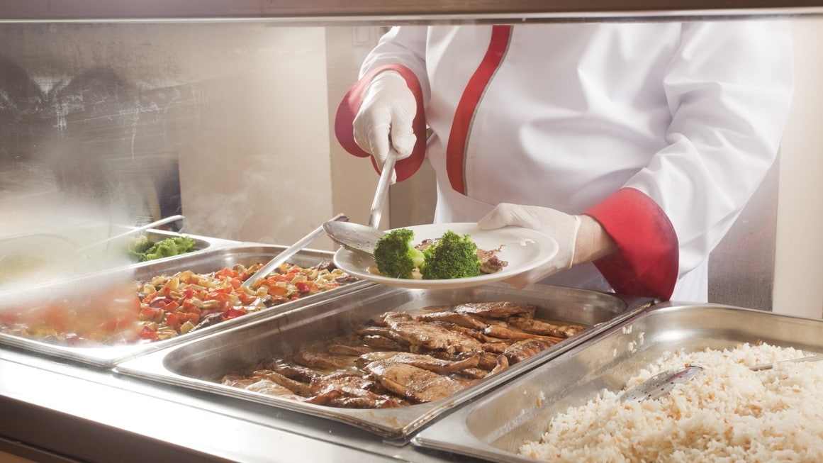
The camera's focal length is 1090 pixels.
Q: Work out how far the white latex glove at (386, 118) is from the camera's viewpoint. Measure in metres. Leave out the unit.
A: 1.33
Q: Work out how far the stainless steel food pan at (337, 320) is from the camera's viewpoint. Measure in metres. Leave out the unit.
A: 1.24
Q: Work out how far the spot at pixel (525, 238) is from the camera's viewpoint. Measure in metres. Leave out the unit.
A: 1.16
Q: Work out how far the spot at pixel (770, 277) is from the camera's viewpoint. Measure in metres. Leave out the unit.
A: 1.35
